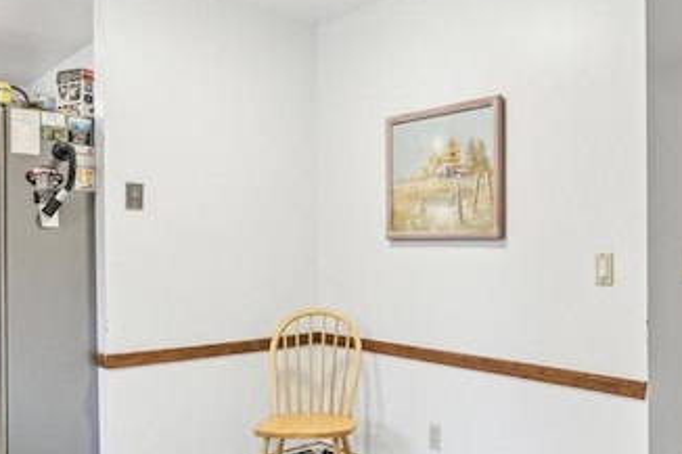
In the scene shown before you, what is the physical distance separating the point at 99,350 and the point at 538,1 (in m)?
2.44

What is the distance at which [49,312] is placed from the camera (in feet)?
10.1

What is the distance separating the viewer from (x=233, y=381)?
3435mm

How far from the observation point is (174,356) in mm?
3250

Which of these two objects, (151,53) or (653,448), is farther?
(151,53)

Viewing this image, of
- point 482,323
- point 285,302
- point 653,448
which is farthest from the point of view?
point 285,302

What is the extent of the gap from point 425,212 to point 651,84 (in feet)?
3.83

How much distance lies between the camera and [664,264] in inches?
92.2

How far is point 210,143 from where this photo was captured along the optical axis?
135 inches

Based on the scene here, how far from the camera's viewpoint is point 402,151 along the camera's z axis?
10.6ft

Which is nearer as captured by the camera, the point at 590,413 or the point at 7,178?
the point at 590,413

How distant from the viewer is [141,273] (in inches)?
125

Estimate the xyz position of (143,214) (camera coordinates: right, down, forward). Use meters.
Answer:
(-0.89, -0.05, 3.19)

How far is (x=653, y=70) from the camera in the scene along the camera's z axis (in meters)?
2.31

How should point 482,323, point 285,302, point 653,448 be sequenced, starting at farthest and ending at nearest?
1. point 285,302
2. point 482,323
3. point 653,448

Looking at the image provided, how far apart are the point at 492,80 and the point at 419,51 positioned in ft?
1.61

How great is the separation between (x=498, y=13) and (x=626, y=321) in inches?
54.6

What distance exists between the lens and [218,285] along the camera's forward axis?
3420 millimetres

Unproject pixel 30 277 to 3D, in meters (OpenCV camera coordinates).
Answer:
(-1.32, 0.22, 3.04)

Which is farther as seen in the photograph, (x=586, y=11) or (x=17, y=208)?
(x=17, y=208)

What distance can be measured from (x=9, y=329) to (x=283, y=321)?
1.23 m

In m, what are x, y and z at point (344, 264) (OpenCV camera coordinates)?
(0.03, 0.20, 3.62)

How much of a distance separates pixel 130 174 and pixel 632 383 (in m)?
2.31
